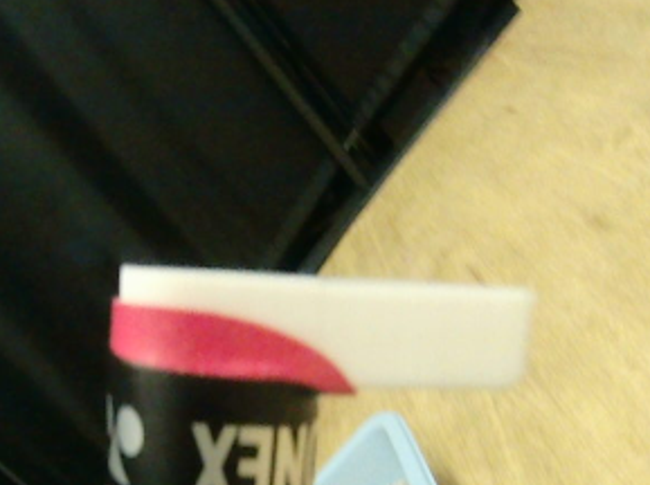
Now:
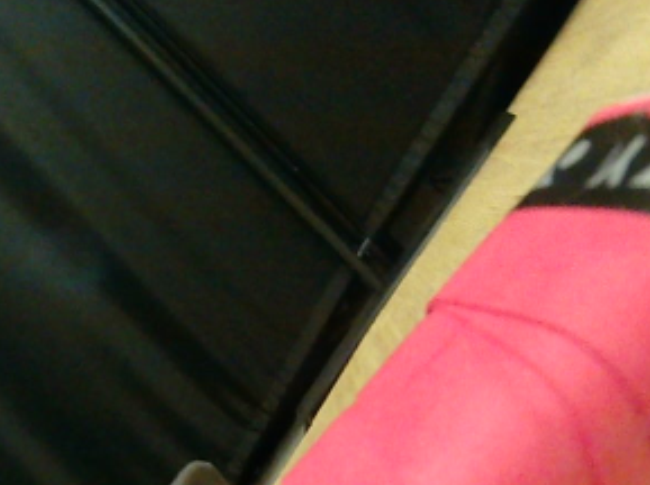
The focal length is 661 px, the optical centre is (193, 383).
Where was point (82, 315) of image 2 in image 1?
[53, 197]
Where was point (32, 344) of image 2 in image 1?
[2, 225]
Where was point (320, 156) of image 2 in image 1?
[311, 36]
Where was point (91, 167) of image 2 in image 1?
[65, 32]
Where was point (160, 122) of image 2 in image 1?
out of view
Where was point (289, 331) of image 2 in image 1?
[263, 225]
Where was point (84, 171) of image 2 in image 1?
[57, 37]
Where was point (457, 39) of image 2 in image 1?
out of view
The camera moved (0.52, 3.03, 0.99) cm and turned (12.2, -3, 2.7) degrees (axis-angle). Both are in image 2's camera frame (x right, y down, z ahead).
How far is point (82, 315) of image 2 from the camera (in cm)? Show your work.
In image 1: (53, 197)
Lens distortion: small
Without the rotation = (53, 197) rotated by (-12.2, 3, -2.7) degrees = (88, 349)
Parallax in y = 349 - 315 = 34 px
Pixels from centre = 349 - 383 = -34 px
Depth = (focal length × move down - pixels from centre × move ahead) / parallax = (661 × 3.03 - (-34) × 0.99) / 34 = (2002.83 - (-33.66)) / 34 = 2036.49 / 34 = 59.9 cm
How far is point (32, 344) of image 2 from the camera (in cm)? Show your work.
In image 1: (2, 225)
Lens distortion: small
Without the rotation = (2, 225) rotated by (-12.2, 3, -2.7) degrees = (40, 378)
Parallax in y = 378 - 344 = 34 px
Pixels from centre = 378 - 383 = -5 px
Depth = (focal length × move down - pixels from centre × move ahead) / parallax = (661 × 3.03 - (-5) × 0.99) / 34 = (2002.83 - (-4.95)) / 34 = 2007.78 / 34 = 59.1 cm
